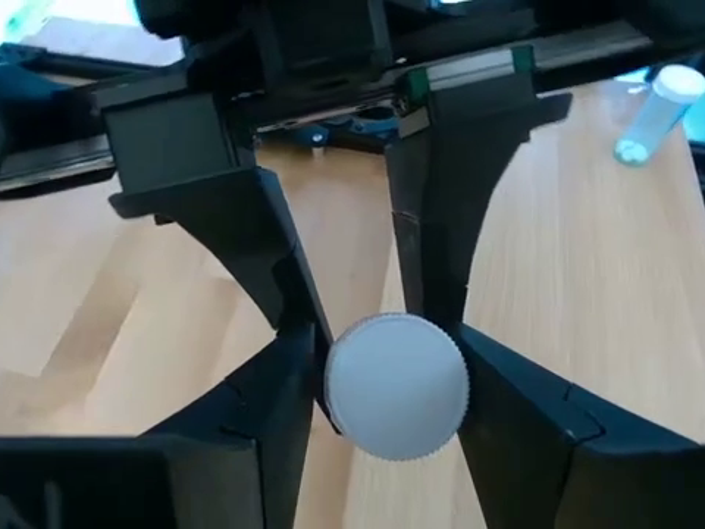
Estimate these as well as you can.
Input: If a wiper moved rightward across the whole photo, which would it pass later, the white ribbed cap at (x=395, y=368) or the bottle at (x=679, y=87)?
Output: The bottle
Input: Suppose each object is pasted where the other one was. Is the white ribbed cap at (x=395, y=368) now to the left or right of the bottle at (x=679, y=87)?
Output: Right
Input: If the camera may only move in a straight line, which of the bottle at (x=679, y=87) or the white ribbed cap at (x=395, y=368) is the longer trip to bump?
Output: The bottle
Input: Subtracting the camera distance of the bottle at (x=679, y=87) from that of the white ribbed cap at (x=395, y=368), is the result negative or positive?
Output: Negative
